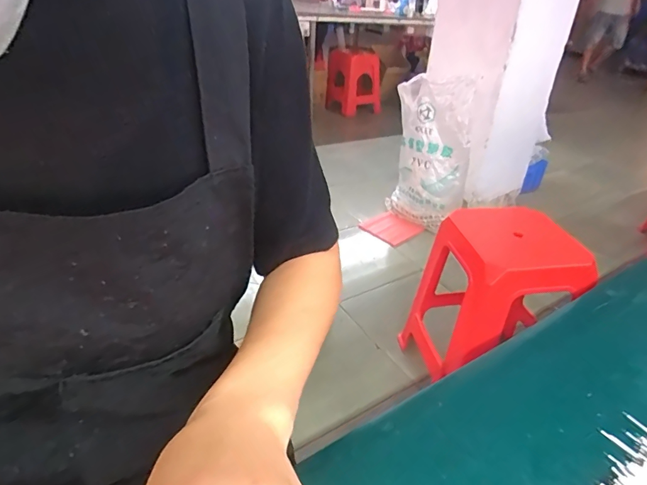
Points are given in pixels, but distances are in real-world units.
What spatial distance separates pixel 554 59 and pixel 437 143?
2.172 feet

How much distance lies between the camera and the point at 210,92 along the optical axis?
22.7 centimetres

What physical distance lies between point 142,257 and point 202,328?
87mm

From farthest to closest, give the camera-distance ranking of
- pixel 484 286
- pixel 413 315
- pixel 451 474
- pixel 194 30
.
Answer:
pixel 413 315 > pixel 484 286 > pixel 451 474 > pixel 194 30

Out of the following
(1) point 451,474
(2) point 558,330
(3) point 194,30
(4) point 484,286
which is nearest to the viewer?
(3) point 194,30

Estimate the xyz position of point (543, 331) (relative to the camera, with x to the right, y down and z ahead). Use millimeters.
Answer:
(184, 74, 340)

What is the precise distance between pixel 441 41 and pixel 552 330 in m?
1.544

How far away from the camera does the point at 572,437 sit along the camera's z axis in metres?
0.258

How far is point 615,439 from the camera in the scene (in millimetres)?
255

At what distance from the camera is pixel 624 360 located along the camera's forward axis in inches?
12.26

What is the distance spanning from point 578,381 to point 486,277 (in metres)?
0.592

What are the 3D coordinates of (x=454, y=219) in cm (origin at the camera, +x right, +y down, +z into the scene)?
(31.7, -5.5, 99.8)

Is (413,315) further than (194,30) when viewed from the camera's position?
Yes

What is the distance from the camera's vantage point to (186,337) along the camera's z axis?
0.270 meters

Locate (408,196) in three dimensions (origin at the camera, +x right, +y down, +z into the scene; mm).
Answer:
(382, -206, 1870)

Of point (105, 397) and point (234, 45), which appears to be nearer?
point (234, 45)

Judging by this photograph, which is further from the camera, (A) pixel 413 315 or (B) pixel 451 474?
(A) pixel 413 315

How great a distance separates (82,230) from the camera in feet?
0.615

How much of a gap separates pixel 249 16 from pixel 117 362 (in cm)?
19.7

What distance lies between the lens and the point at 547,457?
0.247m

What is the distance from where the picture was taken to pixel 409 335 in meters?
1.257

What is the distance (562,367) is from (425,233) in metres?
1.531

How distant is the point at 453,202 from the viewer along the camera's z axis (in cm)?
179.7
